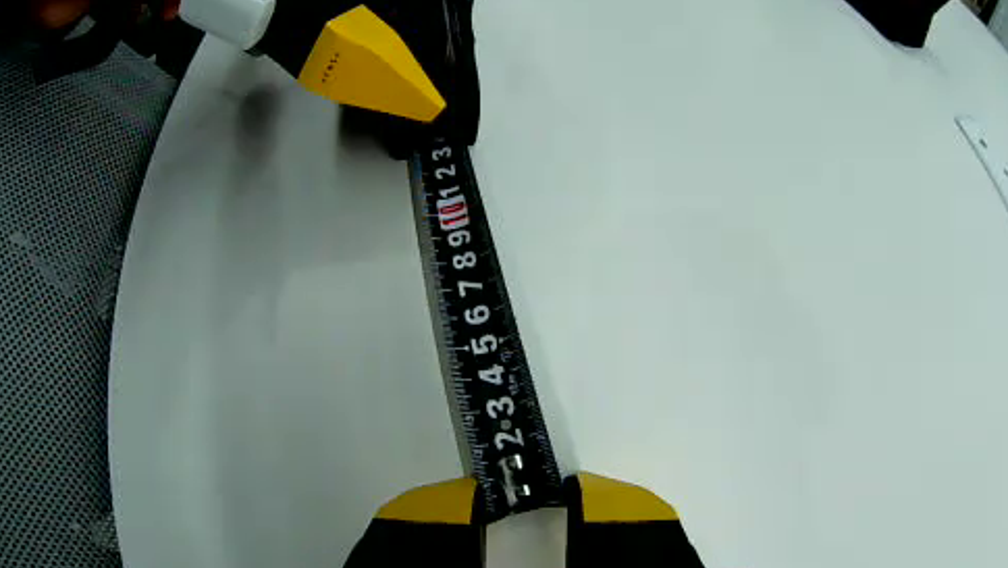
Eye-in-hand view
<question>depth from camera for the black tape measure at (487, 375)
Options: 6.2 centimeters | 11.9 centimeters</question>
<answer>11.9 centimeters</answer>
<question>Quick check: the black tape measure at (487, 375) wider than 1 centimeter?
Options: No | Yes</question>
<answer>Yes</answer>
